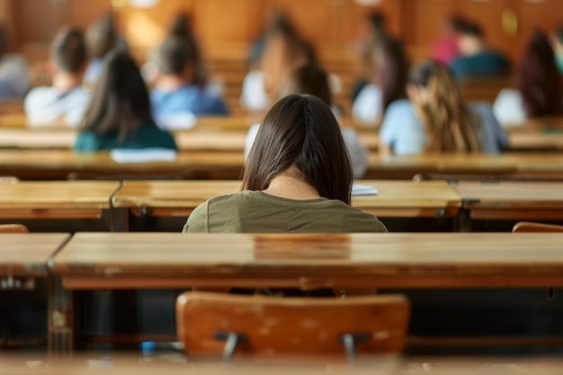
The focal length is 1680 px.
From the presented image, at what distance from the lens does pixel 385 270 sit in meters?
4.02

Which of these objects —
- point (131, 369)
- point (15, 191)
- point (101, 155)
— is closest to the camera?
point (131, 369)

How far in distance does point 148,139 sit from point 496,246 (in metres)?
3.96

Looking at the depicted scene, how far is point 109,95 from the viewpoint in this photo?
26.2 ft

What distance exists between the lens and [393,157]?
8.14 metres

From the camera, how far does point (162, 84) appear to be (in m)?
11.9

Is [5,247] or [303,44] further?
[303,44]

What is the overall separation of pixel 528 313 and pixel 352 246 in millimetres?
1352

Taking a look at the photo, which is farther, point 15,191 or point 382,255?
point 15,191

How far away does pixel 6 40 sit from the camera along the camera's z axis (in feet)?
50.1

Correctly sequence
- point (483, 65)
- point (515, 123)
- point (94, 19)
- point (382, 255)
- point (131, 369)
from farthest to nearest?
point (94, 19), point (483, 65), point (515, 123), point (382, 255), point (131, 369)

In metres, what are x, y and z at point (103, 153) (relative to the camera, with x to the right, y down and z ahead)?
(-0.86, -0.16, 8.10)

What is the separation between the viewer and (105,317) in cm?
532

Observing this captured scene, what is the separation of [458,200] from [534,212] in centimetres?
29

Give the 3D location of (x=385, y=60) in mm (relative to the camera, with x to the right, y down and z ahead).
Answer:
(694, -847, 11239)

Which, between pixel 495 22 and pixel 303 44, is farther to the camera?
pixel 495 22

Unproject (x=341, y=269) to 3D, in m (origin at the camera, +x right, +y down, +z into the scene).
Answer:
(0.14, 0.19, 3.97)

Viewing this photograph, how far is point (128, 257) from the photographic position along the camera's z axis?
159 inches

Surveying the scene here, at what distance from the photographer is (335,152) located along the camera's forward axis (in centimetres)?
460

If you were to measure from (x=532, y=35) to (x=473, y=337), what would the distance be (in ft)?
23.4

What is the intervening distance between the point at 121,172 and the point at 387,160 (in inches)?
51.3

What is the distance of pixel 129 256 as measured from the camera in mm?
4066

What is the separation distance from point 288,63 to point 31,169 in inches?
187
